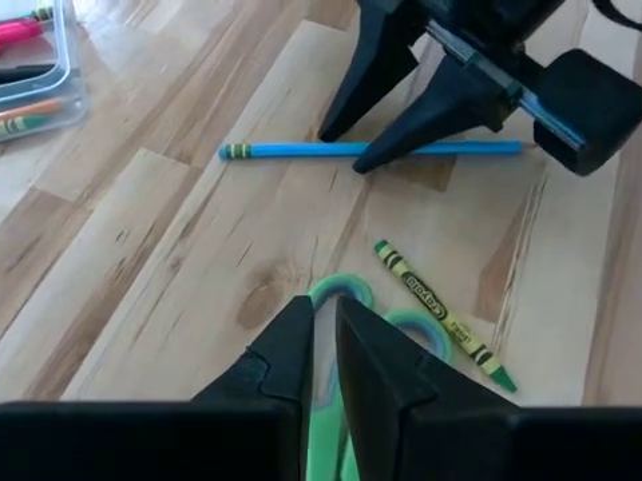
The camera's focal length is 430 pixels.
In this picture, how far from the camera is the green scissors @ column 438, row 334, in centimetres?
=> 20.7 centimetres
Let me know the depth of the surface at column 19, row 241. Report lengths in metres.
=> 0.223 metres
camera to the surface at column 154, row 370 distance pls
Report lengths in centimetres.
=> 19.9 centimetres
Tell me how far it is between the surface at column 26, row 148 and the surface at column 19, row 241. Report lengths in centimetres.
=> 6.4 centimetres
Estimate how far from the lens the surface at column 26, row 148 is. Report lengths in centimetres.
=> 25.0 centimetres
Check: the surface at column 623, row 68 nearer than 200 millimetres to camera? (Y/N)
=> N
